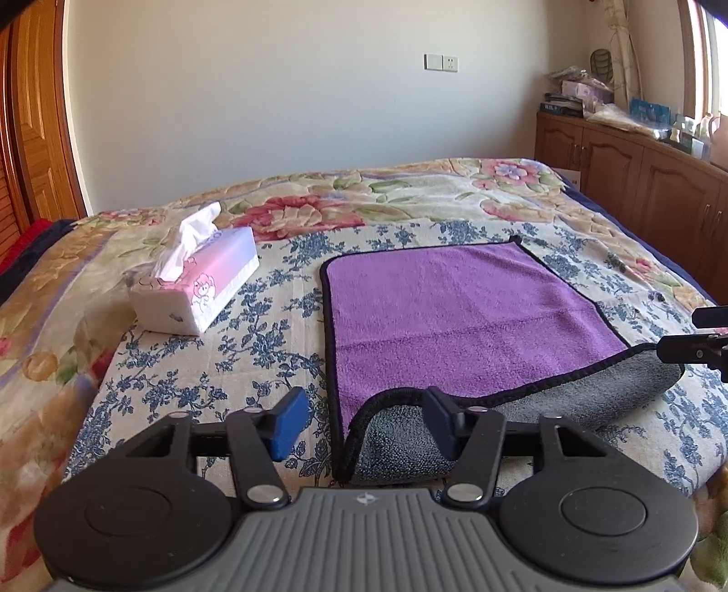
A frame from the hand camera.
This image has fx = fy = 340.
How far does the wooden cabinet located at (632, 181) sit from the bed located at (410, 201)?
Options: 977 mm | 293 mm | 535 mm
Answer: 977 mm
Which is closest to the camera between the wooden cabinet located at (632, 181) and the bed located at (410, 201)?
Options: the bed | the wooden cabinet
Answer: the bed
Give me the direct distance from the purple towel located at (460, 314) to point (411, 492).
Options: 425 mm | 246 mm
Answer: 246 mm
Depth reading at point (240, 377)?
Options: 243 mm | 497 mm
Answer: 243 mm
